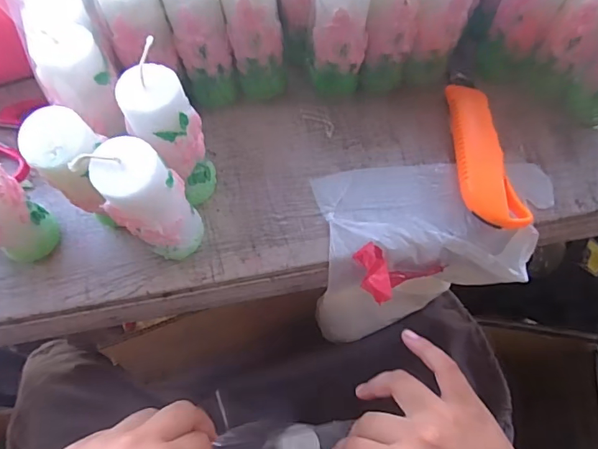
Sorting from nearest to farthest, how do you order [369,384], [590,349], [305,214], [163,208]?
[163,208] < [369,384] < [305,214] < [590,349]

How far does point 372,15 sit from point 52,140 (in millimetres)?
227

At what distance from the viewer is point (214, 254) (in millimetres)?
349

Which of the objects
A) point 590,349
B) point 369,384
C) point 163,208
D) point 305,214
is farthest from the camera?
point 590,349

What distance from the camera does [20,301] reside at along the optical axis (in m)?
0.335

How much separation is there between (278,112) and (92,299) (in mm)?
207

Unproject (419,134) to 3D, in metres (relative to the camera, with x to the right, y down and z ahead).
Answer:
(0.100, -0.073, 0.393)

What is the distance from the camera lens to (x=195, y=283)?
0.340 metres

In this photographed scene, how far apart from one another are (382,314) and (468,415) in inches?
7.24

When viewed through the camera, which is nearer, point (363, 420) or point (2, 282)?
point (363, 420)

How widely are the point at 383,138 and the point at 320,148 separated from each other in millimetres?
53

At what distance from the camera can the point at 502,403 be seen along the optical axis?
44.0cm

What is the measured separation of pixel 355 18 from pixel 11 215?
0.258 meters

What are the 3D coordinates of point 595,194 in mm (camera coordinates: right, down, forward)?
(234, -23, 369)

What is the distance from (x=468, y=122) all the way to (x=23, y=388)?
1.639 ft

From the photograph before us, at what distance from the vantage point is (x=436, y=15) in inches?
13.66

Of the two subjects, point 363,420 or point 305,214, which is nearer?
point 363,420

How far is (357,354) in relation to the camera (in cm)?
50.6

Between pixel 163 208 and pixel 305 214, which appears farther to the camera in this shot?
pixel 305 214

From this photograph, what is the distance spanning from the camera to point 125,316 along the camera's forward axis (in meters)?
0.354

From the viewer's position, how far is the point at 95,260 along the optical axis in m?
0.349

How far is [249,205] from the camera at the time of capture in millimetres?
365

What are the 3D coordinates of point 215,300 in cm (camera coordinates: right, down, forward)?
(-6.3, 5.9, 35.6)
